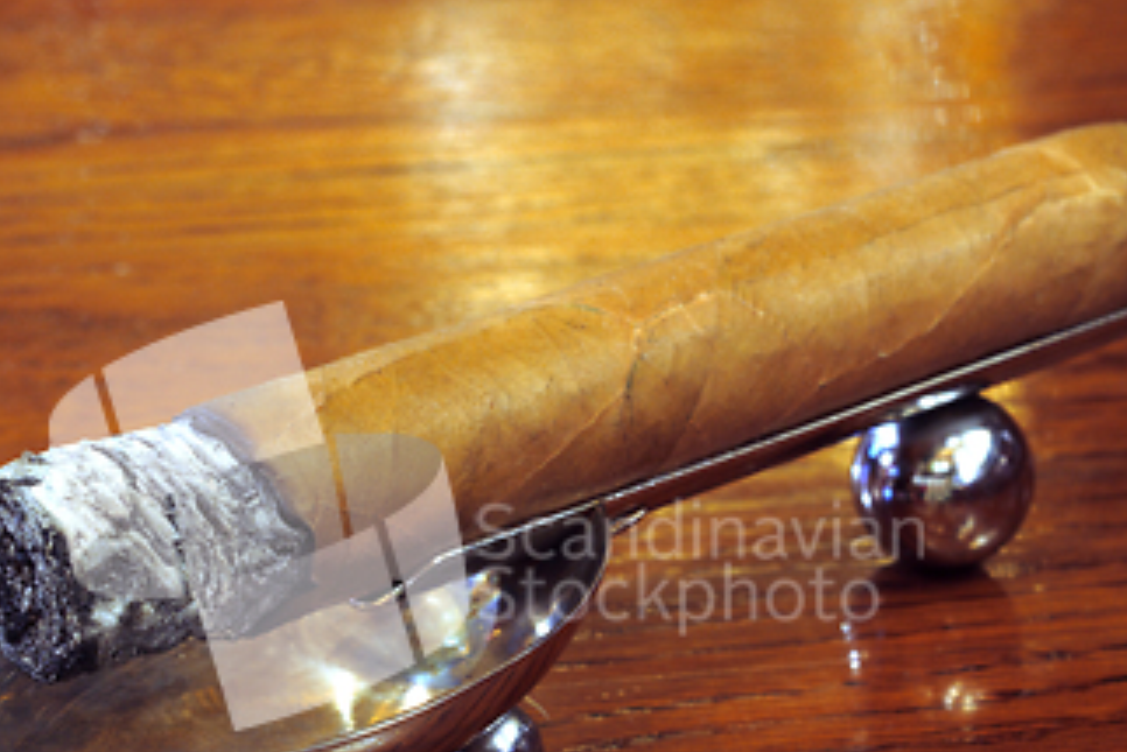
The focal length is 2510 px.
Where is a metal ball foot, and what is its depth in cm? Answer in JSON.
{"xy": [946, 484], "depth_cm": 22.9}
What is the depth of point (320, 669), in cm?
21.2
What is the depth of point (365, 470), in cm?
20.2
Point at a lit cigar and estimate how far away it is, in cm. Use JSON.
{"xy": [586, 389], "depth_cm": 21.0}
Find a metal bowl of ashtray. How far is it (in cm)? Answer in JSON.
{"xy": [155, 711], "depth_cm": 20.2}
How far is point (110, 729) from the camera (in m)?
0.201
